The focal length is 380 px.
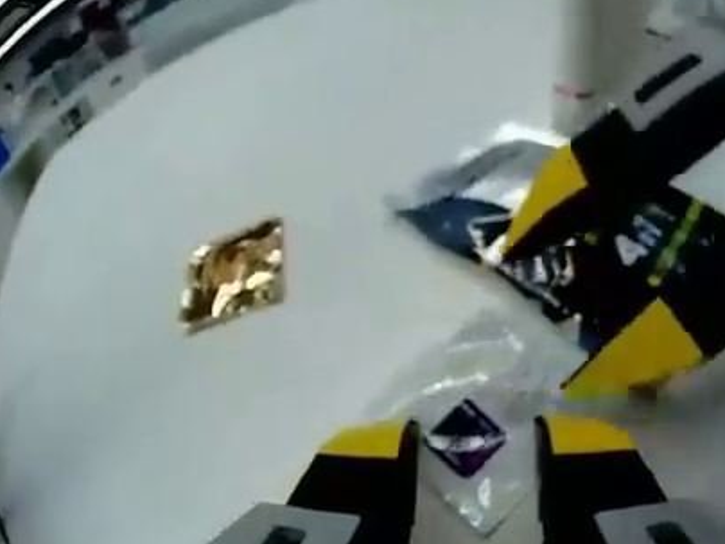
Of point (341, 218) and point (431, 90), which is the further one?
point (431, 90)

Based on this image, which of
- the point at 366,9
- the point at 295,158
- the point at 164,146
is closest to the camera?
the point at 295,158

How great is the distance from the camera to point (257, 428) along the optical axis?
0.145 m

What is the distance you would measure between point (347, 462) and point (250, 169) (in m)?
0.238

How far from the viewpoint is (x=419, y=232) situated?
0.186m

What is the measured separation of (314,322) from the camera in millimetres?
170

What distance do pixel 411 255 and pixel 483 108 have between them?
0.481 feet

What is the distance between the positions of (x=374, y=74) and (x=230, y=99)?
0.180 metres

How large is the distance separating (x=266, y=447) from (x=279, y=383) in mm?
29

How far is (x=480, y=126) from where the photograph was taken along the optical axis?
0.235 m

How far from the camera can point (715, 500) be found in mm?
70

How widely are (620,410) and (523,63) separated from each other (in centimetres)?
31.3

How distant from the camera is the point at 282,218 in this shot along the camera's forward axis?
0.224 metres

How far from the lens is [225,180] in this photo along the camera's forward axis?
273 mm

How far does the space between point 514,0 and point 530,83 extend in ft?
1.232

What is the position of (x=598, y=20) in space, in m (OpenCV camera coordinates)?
(0.117, -0.138, 0.143)

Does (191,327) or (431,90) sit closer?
(191,327)

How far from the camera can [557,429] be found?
0.085 meters

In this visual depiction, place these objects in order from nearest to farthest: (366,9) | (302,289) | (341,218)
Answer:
(302,289) < (341,218) < (366,9)

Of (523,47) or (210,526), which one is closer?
(210,526)

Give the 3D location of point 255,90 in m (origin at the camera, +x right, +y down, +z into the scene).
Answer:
(-0.134, -0.202, 0.394)

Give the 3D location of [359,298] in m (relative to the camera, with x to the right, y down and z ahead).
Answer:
(-0.001, 0.012, 0.171)

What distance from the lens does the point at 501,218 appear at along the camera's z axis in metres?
0.173
